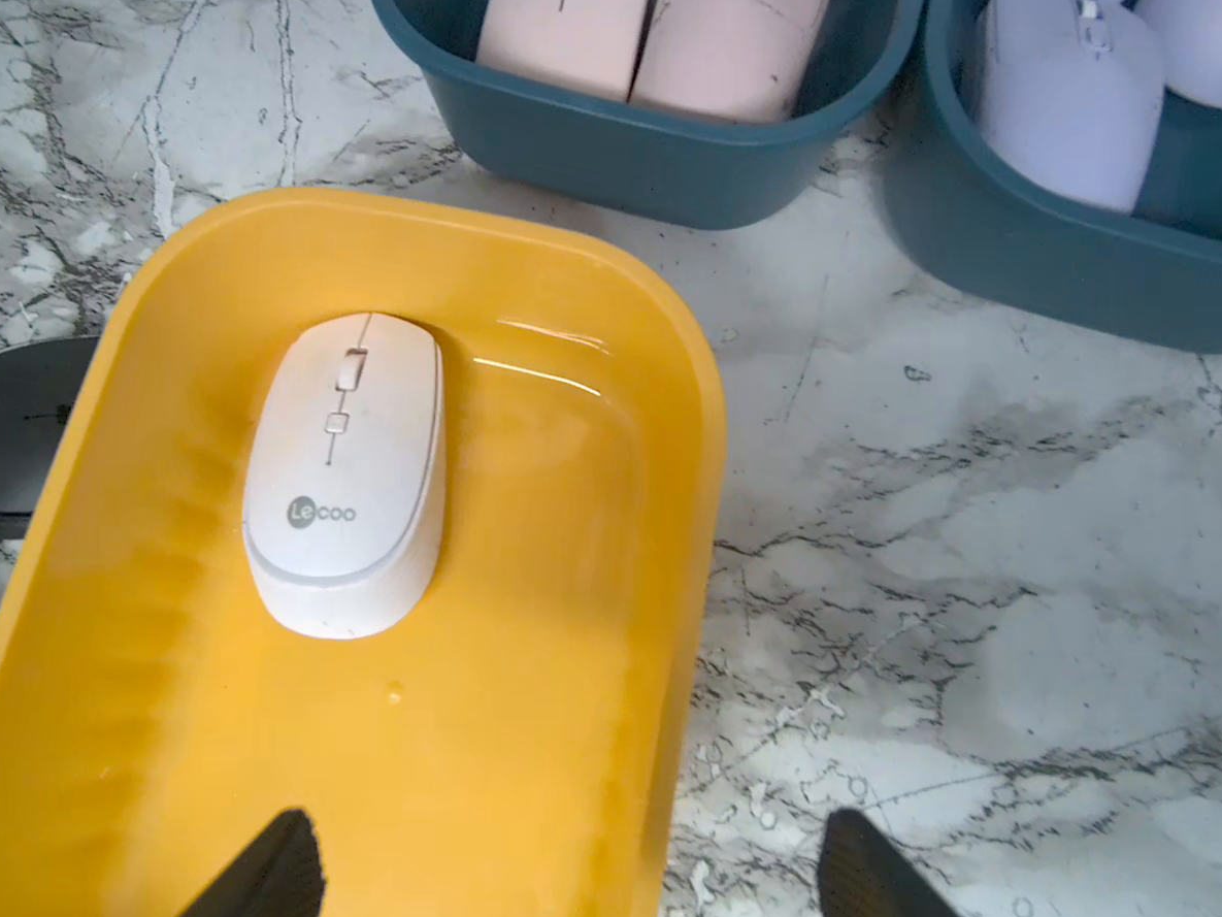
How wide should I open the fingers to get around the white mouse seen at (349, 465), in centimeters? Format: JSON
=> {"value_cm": 5.9}
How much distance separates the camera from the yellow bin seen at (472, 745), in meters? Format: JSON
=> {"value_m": 0.217}
